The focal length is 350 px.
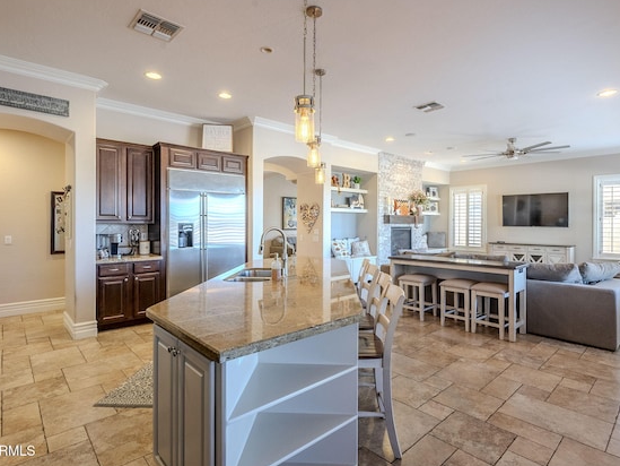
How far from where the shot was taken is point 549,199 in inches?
321

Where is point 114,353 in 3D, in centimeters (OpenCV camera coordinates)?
(-199, 123, 357)

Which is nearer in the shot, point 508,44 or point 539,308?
point 508,44

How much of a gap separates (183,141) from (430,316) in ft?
14.8

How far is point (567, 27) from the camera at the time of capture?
2.79m

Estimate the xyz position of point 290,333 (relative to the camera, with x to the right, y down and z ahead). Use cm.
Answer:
(-8, 41, 141)

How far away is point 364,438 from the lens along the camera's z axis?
84.8 inches

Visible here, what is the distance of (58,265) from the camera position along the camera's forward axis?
5.25 meters

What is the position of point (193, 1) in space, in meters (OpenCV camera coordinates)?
(-0.85, -1.69, 2.54)

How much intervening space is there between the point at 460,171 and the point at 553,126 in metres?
4.21

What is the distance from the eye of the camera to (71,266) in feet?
13.6

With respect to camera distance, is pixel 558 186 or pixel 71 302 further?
pixel 558 186

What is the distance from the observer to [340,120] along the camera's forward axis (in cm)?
548

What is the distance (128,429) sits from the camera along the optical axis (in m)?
2.28

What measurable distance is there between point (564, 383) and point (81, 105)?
18.2 ft

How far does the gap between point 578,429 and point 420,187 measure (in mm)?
7168

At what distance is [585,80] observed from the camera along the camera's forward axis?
385 centimetres

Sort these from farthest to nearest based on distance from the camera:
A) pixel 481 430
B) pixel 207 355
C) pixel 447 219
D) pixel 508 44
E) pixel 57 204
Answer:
pixel 447 219, pixel 57 204, pixel 508 44, pixel 481 430, pixel 207 355

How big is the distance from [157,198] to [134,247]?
0.81 metres

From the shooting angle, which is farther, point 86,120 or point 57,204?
point 57,204

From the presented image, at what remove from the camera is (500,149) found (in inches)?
302

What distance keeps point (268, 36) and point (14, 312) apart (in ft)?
16.6

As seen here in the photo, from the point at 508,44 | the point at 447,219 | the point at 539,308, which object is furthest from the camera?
the point at 447,219
